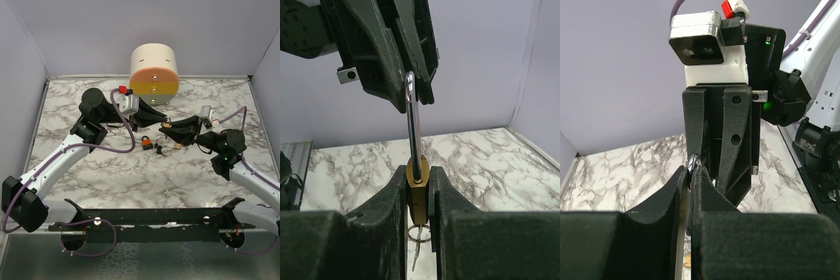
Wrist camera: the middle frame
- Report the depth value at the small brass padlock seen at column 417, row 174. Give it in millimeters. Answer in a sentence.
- The small brass padlock seen at column 417, row 174 lies at roughly 118mm from the camera.
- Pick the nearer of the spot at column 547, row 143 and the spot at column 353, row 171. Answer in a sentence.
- Of the spot at column 547, row 143 and the spot at column 353, row 171, the shallower in depth is the spot at column 353, row 171.
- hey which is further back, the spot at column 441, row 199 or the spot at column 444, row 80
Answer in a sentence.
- Looking at the spot at column 441, row 199 and the spot at column 444, row 80, the one further back is the spot at column 444, row 80.
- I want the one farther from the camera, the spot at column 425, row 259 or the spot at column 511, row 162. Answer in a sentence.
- Comparing the spot at column 425, row 259 with the spot at column 511, row 162, the object at greater depth is the spot at column 511, row 162.
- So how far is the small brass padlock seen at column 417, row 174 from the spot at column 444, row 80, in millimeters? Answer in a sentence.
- The distance of the small brass padlock seen at column 417, row 174 from the spot at column 444, row 80 is about 697mm.
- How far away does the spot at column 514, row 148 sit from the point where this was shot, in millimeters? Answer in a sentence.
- The distance from the camera to the spot at column 514, row 148 is 778mm.
